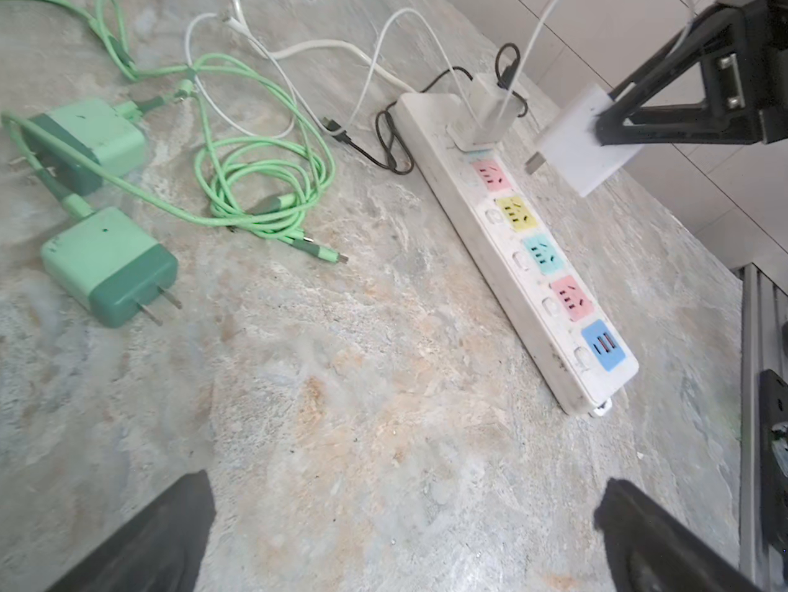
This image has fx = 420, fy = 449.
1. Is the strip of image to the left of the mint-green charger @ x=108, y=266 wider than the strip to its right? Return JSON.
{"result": "no"}
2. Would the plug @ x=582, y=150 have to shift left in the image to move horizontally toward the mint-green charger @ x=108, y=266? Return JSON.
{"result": "yes"}
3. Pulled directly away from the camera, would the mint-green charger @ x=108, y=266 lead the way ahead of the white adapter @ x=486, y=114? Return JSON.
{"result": "no"}
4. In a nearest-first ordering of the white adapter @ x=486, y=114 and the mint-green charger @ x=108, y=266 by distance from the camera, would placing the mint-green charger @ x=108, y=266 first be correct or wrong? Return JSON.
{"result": "correct"}
